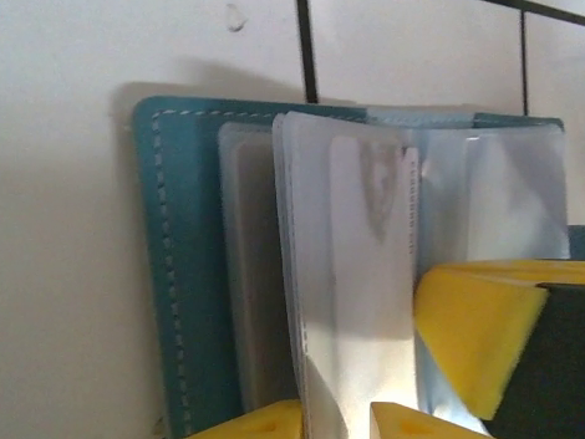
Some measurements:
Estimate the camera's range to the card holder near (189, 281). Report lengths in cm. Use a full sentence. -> Measured from the camera, the card holder near (189, 281) is 9.5 centimetres away.
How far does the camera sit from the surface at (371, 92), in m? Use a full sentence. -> The camera is separated from the surface at (371, 92) by 0.127 metres.
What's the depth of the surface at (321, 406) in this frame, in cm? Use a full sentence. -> The surface at (321, 406) is at a depth of 9.7 centimetres.
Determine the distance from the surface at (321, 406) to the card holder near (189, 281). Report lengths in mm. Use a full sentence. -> Going straight from the surface at (321, 406) to the card holder near (189, 281) covers 36 millimetres.
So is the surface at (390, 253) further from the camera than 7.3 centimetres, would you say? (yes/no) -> Yes.
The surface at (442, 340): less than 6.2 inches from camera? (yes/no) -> Yes.
